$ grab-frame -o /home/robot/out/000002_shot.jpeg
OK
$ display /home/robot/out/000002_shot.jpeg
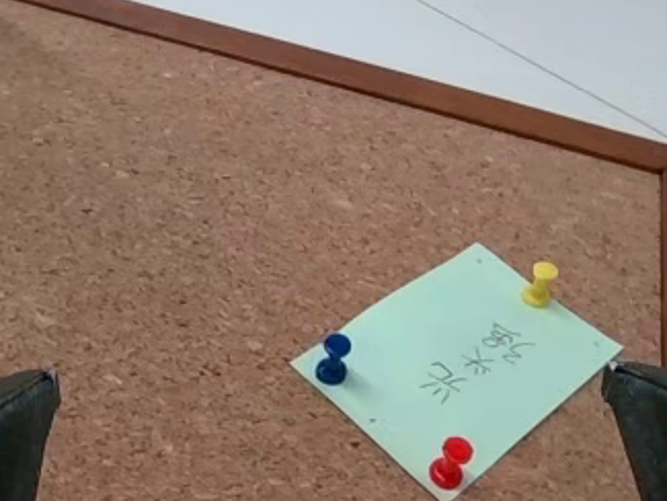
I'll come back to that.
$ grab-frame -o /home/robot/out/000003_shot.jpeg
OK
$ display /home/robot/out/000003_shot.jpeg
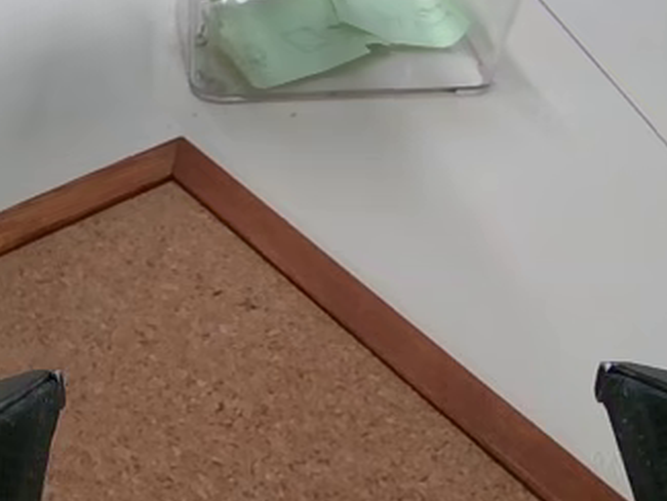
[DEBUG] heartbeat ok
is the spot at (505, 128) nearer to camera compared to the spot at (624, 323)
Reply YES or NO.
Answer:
NO
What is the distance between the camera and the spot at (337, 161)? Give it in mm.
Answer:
338
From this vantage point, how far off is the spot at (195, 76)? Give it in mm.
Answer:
354
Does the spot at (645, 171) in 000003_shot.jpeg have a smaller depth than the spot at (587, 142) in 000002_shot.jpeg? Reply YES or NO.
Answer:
NO
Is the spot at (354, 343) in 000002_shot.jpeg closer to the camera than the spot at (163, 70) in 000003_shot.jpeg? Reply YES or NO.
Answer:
YES
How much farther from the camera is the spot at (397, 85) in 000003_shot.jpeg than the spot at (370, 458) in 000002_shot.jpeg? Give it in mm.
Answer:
202
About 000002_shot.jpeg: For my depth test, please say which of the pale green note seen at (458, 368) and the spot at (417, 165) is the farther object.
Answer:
spot at (417, 165)
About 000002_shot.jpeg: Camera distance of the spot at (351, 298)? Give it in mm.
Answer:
216
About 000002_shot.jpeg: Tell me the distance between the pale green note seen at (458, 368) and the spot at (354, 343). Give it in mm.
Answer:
27
